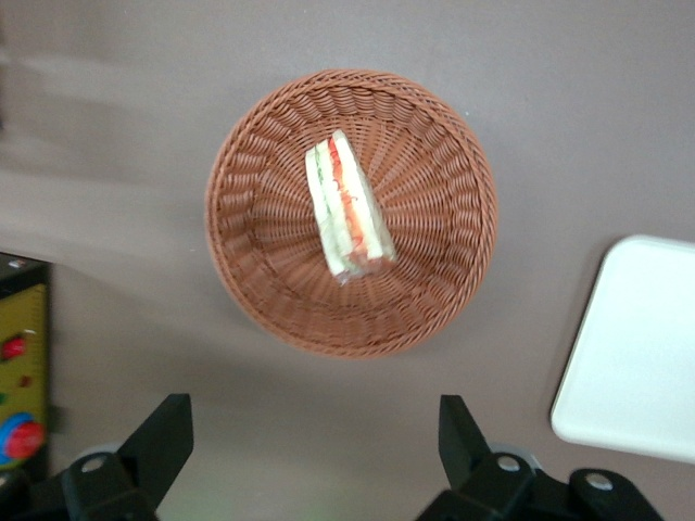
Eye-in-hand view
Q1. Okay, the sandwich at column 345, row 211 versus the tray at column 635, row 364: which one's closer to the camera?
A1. The sandwich

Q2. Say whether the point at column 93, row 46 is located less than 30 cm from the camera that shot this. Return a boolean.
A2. False

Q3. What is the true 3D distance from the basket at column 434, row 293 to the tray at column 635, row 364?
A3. 27.0 cm

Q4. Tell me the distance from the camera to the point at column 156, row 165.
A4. 47.0 cm

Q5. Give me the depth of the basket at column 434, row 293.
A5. 46.1 cm

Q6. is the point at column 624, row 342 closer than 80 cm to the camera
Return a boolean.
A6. True

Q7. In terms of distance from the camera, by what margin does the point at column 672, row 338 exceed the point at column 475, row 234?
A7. 6.7 cm

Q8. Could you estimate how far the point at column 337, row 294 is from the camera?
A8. 48.7 cm

